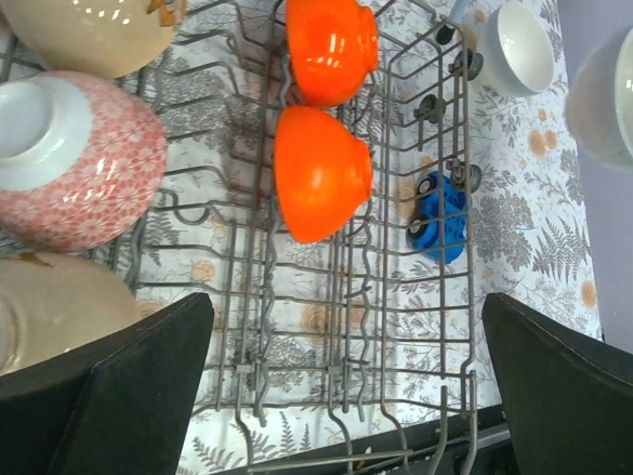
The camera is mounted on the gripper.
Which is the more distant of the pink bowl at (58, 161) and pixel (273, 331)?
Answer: pixel (273, 331)
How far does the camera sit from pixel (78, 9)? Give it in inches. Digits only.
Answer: 11.1
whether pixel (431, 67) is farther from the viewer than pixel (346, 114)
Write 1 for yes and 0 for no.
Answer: 1
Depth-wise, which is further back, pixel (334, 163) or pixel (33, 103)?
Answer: pixel (334, 163)
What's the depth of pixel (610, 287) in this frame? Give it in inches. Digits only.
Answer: 27.6
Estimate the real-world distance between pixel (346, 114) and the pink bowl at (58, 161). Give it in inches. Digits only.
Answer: 11.5
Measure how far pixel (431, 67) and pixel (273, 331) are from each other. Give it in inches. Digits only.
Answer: 14.8
